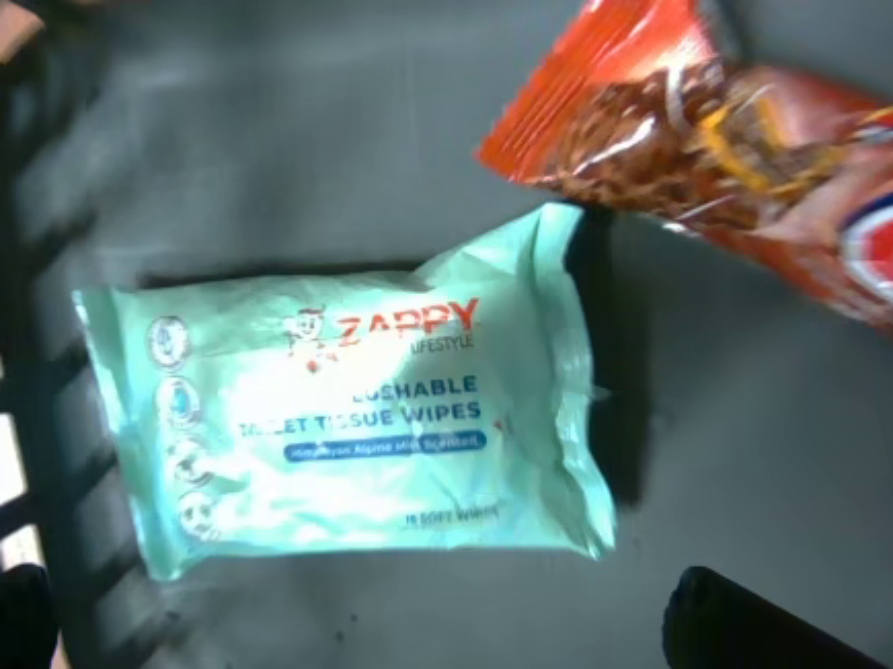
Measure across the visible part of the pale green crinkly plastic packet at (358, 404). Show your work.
Real span ~ 12.6 cm
Opposite edges: (116, 432), (589, 379)
Span in the image = sqrt((589 - 116)**2 + (432 - 379)**2) = 476 px
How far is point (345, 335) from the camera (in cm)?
15.6
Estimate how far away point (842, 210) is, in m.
0.13
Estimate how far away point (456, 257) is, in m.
0.15
